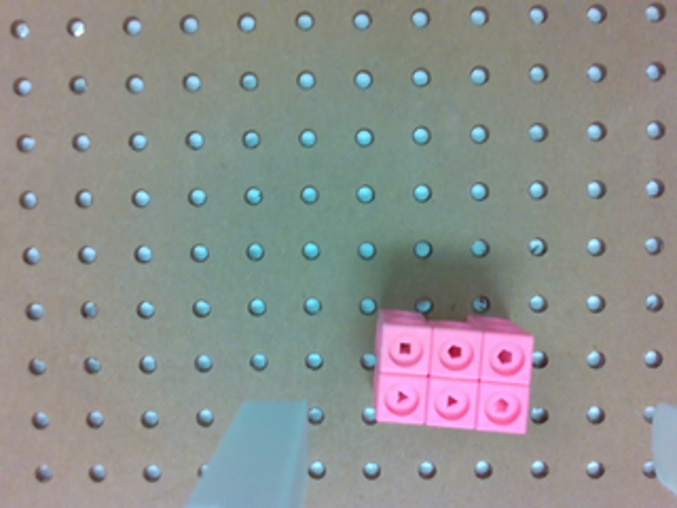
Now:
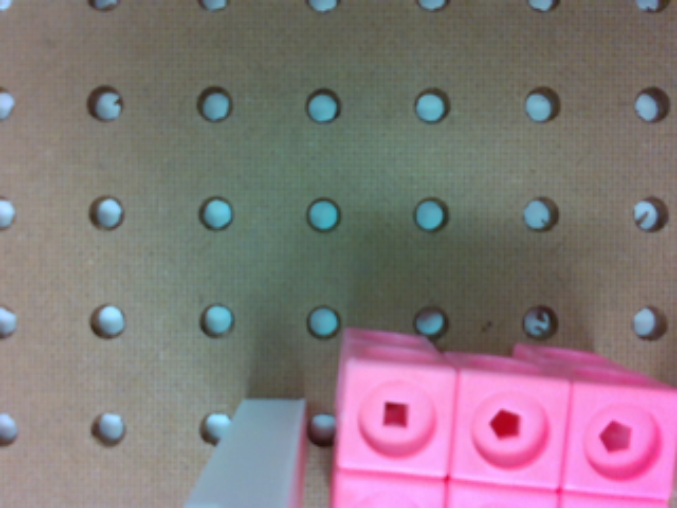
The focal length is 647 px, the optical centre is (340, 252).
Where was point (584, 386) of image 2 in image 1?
[489, 334]
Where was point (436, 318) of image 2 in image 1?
[427, 303]
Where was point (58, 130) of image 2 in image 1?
[229, 210]
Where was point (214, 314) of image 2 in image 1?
[311, 302]
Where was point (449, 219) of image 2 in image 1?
[432, 251]
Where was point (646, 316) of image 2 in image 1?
[537, 299]
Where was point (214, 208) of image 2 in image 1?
[309, 247]
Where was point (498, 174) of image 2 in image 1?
[457, 227]
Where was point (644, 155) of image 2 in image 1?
[534, 216]
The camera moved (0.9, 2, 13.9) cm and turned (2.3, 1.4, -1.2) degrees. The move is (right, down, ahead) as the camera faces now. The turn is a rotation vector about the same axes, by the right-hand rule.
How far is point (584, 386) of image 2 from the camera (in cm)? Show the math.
Match in image 1: (489, 334)
Lens distortion: small
Without the rotation = (489, 334) rotated by (-2.3, -1.4, 1.2) degrees = (471, 363)
Disparity in x = 471 − 584 = -113 px
Pixels from centre = 471 − 340 = 131 px
Depth = (focal length × move right − pixels from centre × move ahead) / disparity = (647 × 0.9 − 131 × 13.9) / (-113) = (582.3 − 1820.9) / (-113) = -1238.6 / (-113) = 11.0 cm
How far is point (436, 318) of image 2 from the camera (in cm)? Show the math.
Match in image 1: (427, 303)
Lens distortion: small
Without the rotation = (427, 303) rotated by (-2.3, -1.4, 1.2) degrees = (410, 331)
Disparity in x = 410 − 436 = -26 px
Pixels from centre = 410 − 340 = 70 px
Depth = (focal length × move right − pixels from centre × move ahead) / disparity = (647 × 0.9 − 70 × 13.9) / (-26) = (582.3 − 973) / (-26) = -390.7 / (-26) = 15.0 cm
